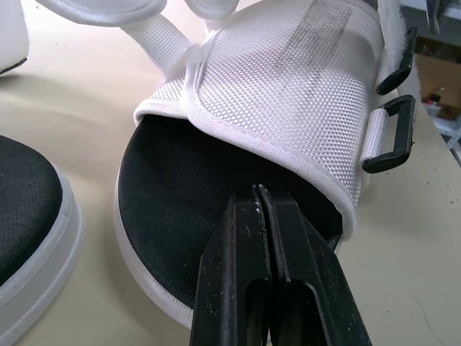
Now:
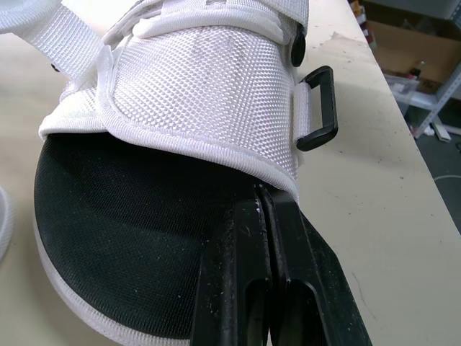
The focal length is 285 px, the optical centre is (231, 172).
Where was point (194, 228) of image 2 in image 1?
hidden
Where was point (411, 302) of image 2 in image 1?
out of view
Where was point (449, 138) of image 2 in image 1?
out of view
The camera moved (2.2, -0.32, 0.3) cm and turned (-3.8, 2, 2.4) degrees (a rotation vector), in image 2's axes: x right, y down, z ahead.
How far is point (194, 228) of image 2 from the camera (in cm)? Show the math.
In image 1: hidden, so can't triangulate
Depth ≈ 9.8 cm
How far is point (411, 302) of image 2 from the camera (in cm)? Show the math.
In image 1: out of view, so can't triangulate
Depth ≈ 12.0 cm
